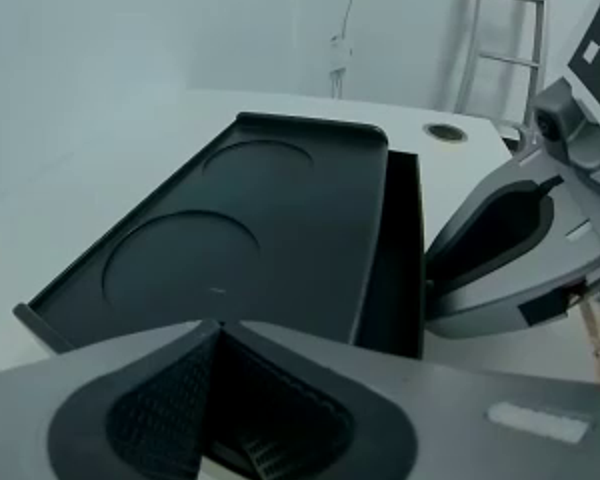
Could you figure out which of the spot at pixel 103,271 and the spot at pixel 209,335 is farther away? The spot at pixel 103,271
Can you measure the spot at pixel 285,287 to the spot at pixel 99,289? ~0.088 m
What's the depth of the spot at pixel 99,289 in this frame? ~0.124 m
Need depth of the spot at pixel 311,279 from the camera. ~0.144 m
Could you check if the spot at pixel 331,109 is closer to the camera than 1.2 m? Yes
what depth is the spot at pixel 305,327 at ~0.131 m
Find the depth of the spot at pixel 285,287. ~0.140 m
